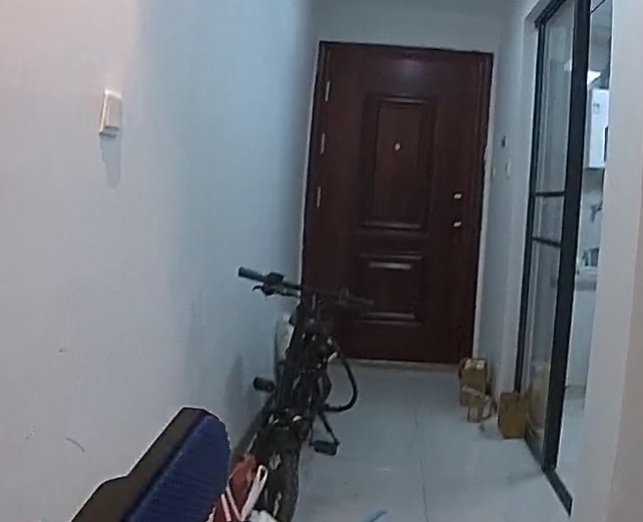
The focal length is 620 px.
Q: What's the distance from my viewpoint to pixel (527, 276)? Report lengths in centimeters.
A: Estimated at 303.3 centimeters.
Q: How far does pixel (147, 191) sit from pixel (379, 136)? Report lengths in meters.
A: Estimated: 2.766 meters.
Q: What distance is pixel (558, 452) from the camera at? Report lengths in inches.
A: Estimated at 97.0 inches.
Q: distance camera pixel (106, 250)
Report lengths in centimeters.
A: 134.2 centimeters from the camera.
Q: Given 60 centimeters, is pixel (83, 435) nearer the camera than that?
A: nope
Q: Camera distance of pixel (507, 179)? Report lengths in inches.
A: Somewhere near 137.5 inches.
